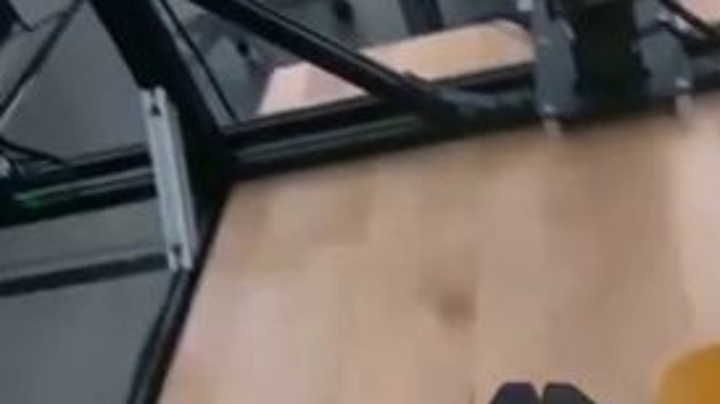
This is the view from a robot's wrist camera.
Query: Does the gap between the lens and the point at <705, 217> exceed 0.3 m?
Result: Yes.
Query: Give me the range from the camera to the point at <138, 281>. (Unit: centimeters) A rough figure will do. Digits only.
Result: 209
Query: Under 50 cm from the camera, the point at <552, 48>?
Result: No.
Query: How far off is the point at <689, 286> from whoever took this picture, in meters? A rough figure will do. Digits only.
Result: 0.54
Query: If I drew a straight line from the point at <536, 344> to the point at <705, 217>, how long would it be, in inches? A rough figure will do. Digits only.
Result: 6
